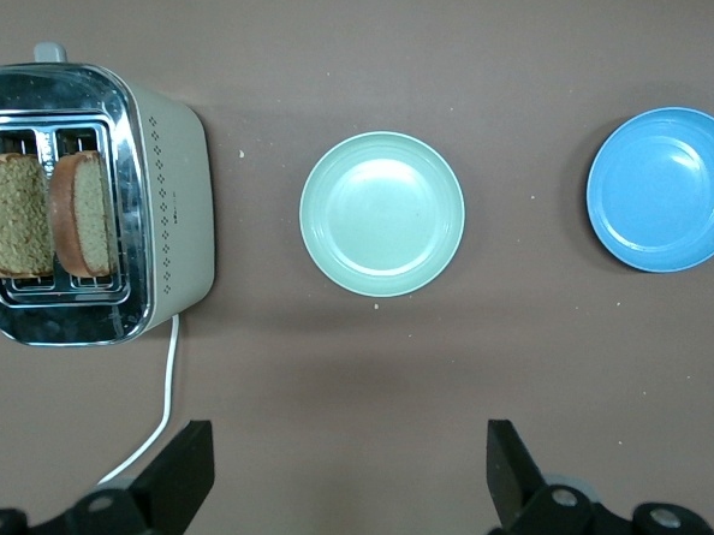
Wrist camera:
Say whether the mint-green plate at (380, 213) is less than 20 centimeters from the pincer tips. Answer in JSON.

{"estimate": false}

